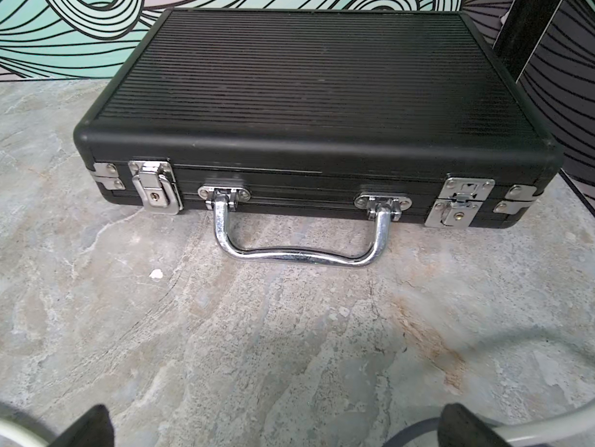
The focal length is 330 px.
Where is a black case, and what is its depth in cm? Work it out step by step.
Pixel: (313, 108)
Edge pixels: (88, 110), (541, 121)
Size in pixels = √((541 − 88)² + (121 − 110)²) = 453 px
Actual size ≈ 29.6 cm
Distance = focal length × actual size ÷ size in pixels = 330 × 29.6 ÷ 453 = 21.6 cm
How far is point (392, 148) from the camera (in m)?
0.200
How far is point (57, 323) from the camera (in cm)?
19.6
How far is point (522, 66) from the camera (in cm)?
38.2
